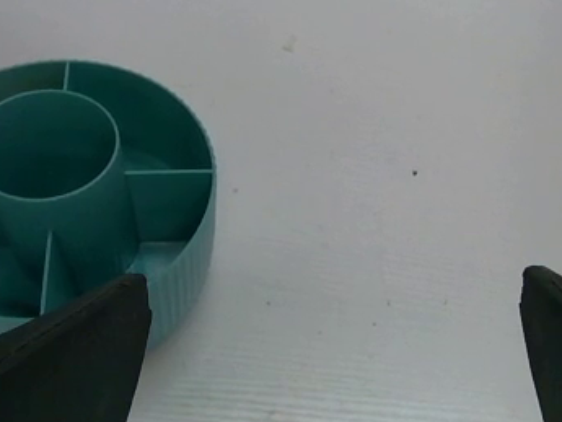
Question: How far would I have to move to get from pixel x=544, y=121 to pixel x=67, y=220 in a straight line (cm)? Roughly is fine.
Answer: approx. 38 cm

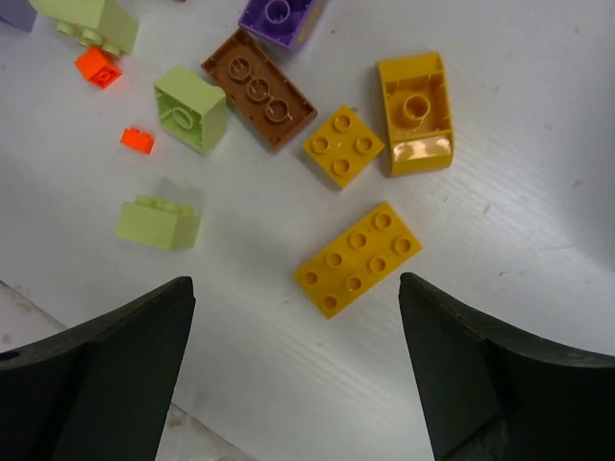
Question: How far would I have to move to get from pixel x=67, y=191 to pixel x=219, y=72 in a straight line (cm)? Roughly is fine.
Answer: approx. 12 cm

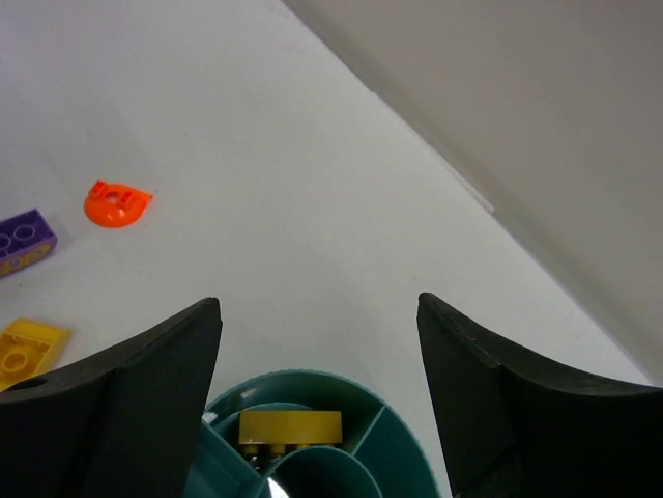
Question: How far would I have to move to get from pixel x=318, y=147 to pixel x=134, y=368 in a straight line (cm)? Roughly is fine.
Answer: approx. 42 cm

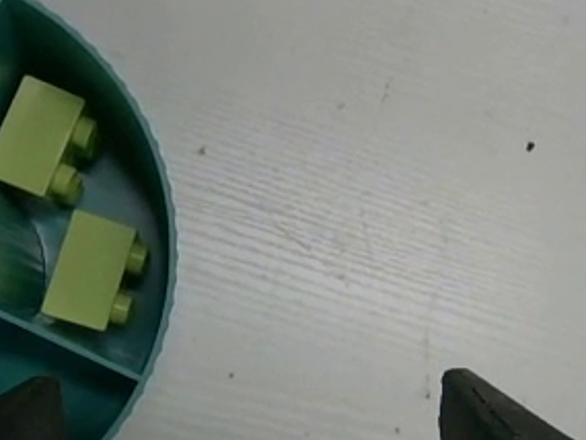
Question: How far would I have to move to get from pixel x=572, y=93 to pixel x=40, y=401 in a straight line (cm)? Roughly is fine.
Answer: approx. 26 cm

